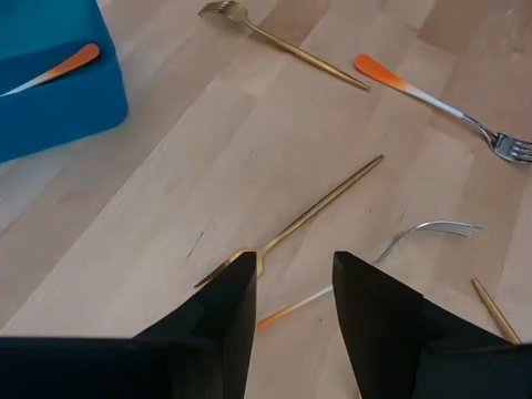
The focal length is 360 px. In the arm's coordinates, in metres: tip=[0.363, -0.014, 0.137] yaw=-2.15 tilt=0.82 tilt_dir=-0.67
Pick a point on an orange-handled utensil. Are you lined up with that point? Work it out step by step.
Orange-handled utensil: at (83, 57)
Spot straight below the gripper: (255, 328)
Gap right in the image ≈ -0.156 m
Gap up in the image ≈ 0.226 m
Image right, in the arm's axes = (cos(yaw), sin(yaw)) = (cos(-2.15), sin(-2.15)) = (-0.547, -0.837)
Image up, in the arm's axes = (-sin(yaw), cos(yaw)) = (0.837, -0.547)
Move = gap right · image right + gap up · image up = -0.156 · (-0.547, -0.837) + 0.226 · (0.837, -0.547) = (0.274, 0.007) m
Target = tip + move = (0.363, -0.014) + (0.274, 0.007) = (0.637, -0.007) m
Length of the move = √(0.274² + 0.007²) = 0.274 m
Lined up (within 0.02 m)? 0.274 ≥ 0.02, so no
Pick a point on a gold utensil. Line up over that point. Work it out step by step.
Gold utensil: at (344, 186)
Spot straight below the gripper: (255, 328)
Gap right in the image ≈ 0.069 m
Gap up in the image ≈ 0.106 m
Image right, in the arm's axes = (cos(yaw), sin(yaw)) = (cos(-2.15), sin(-2.15)) = (-0.547, -0.837)
Image up, in the arm's axes = (-sin(yaw), cos(yaw)) = (0.837, -0.547)
Move = gap right · image right + gap up · image up = 0.069 · (-0.547, -0.837) + 0.106 · (0.837, -0.547) = (0.051, -0.116) m
Target = tip + move = (0.363, -0.014) + (0.051, -0.116) = (0.414, -0.130) m
Length of the move = √(0.051² + (-0.116)²) = 0.127 m
Lined up to begin with (within 0.02 m)? 0.127 ≥ 0.02, so no
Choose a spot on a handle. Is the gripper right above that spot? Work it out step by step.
Handle: at (369, 67)
Spot straight below the gripper: (255, 328)
Gap right in the image ≈ 0.106 m
Gap up in the image ≈ 0.236 m
Image right, in the arm's axes = (cos(yaw), sin(yaw)) = (cos(-2.15), sin(-2.15)) = (-0.547, -0.837)
Image up, in the arm's axes = (-sin(yaw), cos(yaw)) = (0.837, -0.547)
Move = gap right · image right + gap up · image up = 0.106 · (-0.547, -0.837) + 0.236 · (0.837, -0.547) = (0.140, -0.218) m
Target = tip + move = (0.363, -0.014) + (0.140, -0.218) = (0.503, -0.232) m
Length of the move = √(0.140² + (-0.218)²) = 0.259 m
Lined up (within 0.02 m)? 0.259 ≥ 0.02, so no
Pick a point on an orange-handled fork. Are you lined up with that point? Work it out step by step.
Orange-handled fork: at (514, 150)
Spot straight below the gripper: (255, 328)
Gap right in the image ≈ 0.226 m
Gap up in the image ≈ 0.149 m
Image right, in the arm's axes = (cos(yaw), sin(yaw)) = (cos(-2.15), sin(-2.15)) = (-0.547, -0.837)
Image up, in the arm's axes = (-sin(yaw), cos(yaw)) = (0.837, -0.547)
Move = gap right · image right + gap up · image up = 0.226 · (-0.547, -0.837) + 0.149 · (0.837, -0.547) = (0.001, -0.271) m
Target = tip + move = (0.363, -0.014) + (0.001, -0.271) = (0.364, -0.285) m
Length of the move = √(0.001² + (-0.271)²) = 0.271 m
Lined up (within 0.02 m)? 0.271 ≥ 0.02, so no
